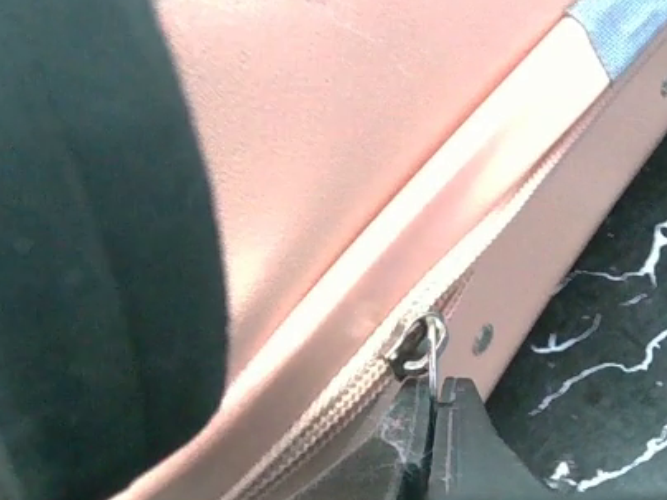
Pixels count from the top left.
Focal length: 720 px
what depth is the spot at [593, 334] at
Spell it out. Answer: Two hundred forty-five millimetres.
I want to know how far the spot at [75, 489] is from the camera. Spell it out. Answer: Sixty-two millimetres.
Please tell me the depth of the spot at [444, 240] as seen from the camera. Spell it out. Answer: One hundred twenty-eight millimetres.
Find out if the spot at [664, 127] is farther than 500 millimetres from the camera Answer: No.
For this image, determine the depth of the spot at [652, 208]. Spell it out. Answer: Two hundred sixty-nine millimetres.
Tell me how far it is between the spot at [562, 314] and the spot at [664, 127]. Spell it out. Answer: Eighty-eight millimetres.
